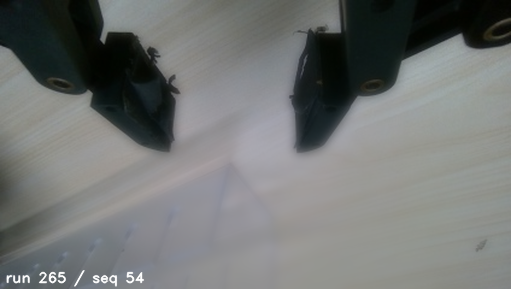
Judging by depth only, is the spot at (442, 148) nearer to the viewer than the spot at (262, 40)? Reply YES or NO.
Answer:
NO.
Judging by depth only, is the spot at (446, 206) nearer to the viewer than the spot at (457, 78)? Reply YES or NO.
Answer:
NO.
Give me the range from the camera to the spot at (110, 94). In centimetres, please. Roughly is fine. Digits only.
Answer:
7
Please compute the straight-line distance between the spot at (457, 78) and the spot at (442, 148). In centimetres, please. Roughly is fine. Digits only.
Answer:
5
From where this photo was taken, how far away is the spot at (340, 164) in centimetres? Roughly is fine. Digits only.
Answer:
18
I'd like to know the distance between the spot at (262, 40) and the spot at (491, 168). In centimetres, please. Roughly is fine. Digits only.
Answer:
18
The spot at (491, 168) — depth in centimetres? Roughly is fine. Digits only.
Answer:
18
